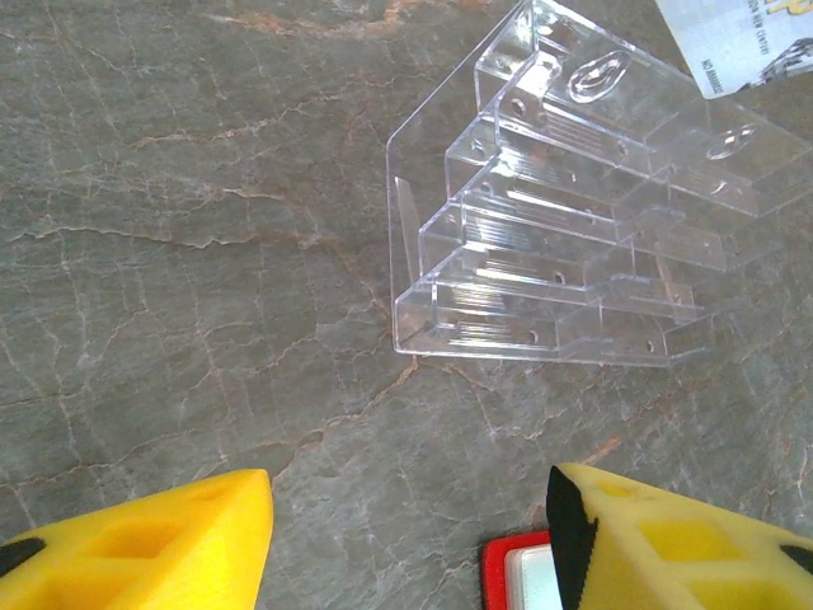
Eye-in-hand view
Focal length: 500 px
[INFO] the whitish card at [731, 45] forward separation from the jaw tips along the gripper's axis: 13 cm
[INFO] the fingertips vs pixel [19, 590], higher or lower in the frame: higher
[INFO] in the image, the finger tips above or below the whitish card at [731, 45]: below
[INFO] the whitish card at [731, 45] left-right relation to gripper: right
